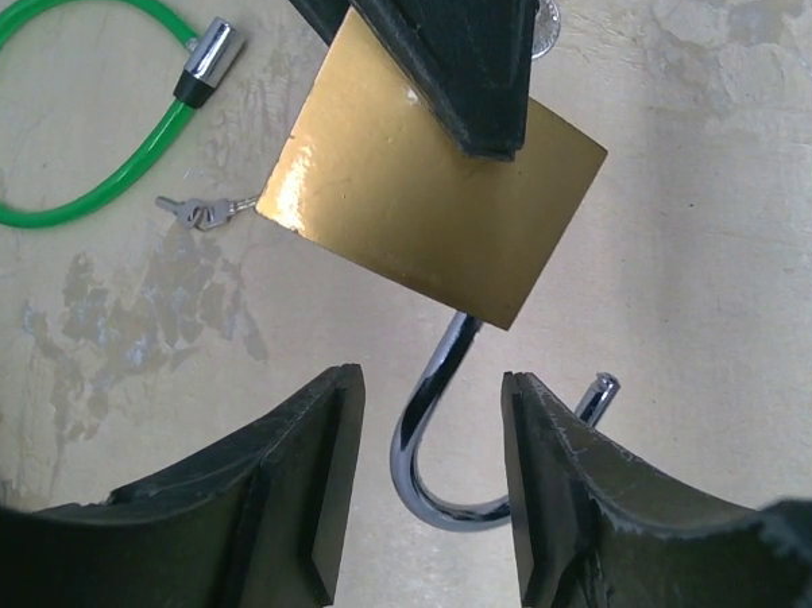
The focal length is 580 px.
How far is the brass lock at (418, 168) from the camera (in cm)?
13.0
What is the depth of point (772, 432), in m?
0.271
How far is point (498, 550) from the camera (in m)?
0.297
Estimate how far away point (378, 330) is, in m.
0.332
